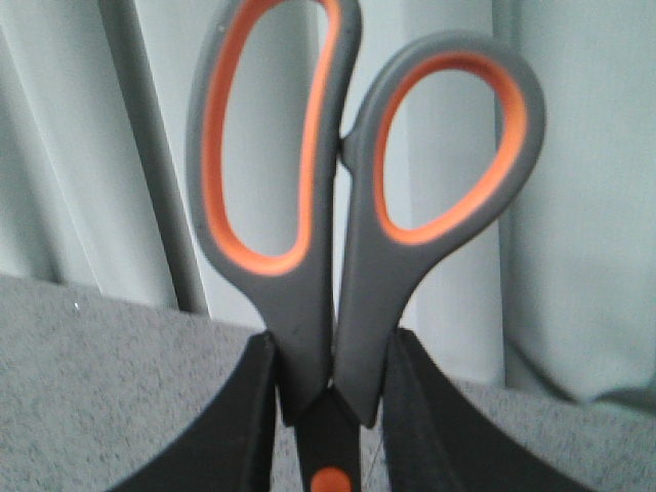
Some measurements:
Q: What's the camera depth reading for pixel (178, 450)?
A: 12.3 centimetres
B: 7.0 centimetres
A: B
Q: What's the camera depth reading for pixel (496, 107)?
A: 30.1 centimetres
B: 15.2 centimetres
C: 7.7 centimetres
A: A
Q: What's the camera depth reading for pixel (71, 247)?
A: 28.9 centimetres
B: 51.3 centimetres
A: B
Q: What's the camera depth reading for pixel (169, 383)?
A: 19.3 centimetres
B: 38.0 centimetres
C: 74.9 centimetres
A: B
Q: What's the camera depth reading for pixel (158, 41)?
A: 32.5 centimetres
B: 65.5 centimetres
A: A
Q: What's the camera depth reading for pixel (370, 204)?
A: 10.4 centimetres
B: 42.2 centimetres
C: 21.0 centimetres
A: A
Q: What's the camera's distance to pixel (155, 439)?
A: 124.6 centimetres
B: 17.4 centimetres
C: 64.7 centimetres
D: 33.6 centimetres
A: D
